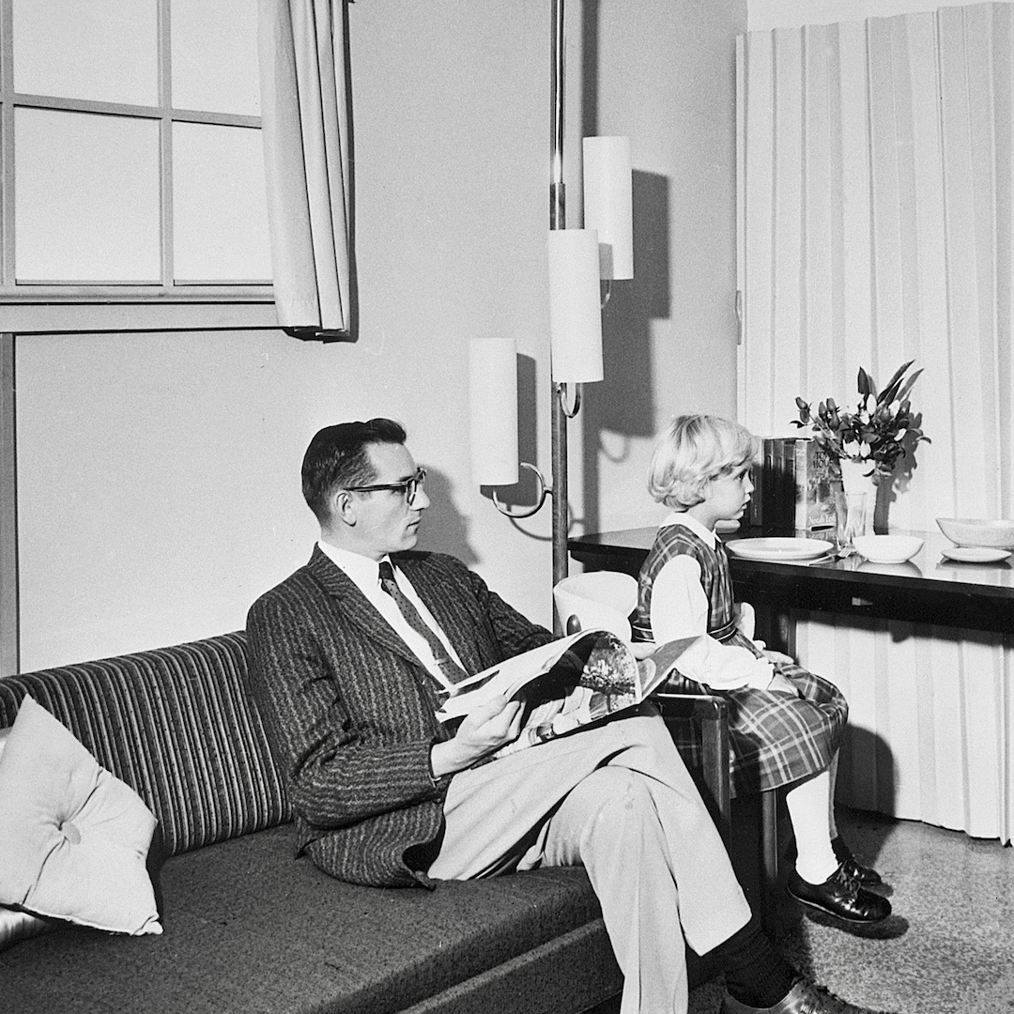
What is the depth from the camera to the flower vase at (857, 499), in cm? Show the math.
Opposite edges: (855, 461), (852, 550)
Actual size parallel to the image plane ≈ 24.7 cm
Size in pixels = √((855 - 852)² + (550 - 461)²) = 89 px
Focal length ≈ 1450 px
Depth = focal length × actual size / size in pixels = 1450 × 24.7 / 89 = 402.4 cm
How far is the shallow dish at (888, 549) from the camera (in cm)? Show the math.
Opposite edges: (853, 543), (923, 544)
Actual size parallel to the image plane ≈ 17.8 cm
Size in pixels = √((923 - 853)² + (544 - 543)²) = 70 px
Depth = focal length × actual size / size in pixels = 1450 × 17.8 / 70 = 368.7 cm
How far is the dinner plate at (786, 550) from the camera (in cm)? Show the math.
Opposite edges: (726, 546), (833, 546)
Actual size parallel to the image plane ≈ 28.6 cm
Size in pixels = 833 - 726 = 107 px
Depth = focal length × actual size / size in pixels = 1450 × 28.6 / 107 = 387.6 cm
